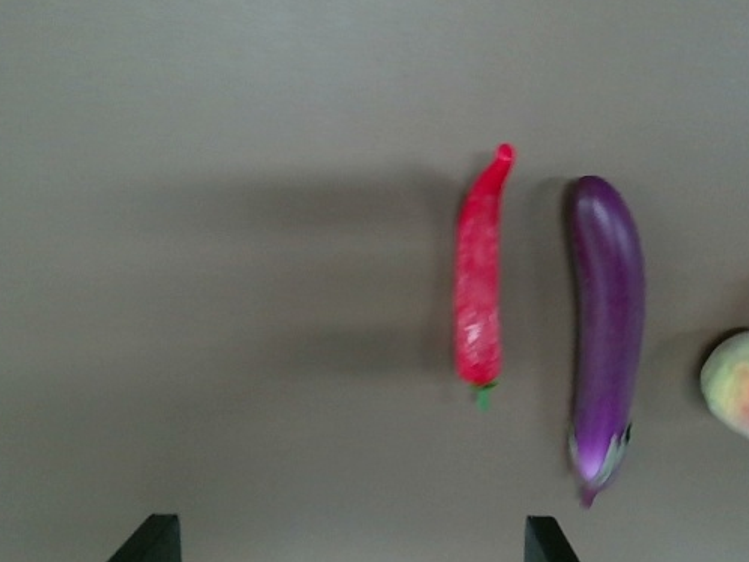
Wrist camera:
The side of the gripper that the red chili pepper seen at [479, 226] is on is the right.
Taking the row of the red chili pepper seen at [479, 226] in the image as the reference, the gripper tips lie below it.
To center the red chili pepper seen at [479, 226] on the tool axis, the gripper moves 63 millimeters to the right and 95 millimeters up.
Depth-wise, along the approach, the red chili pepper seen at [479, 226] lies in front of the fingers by 195 millimeters.
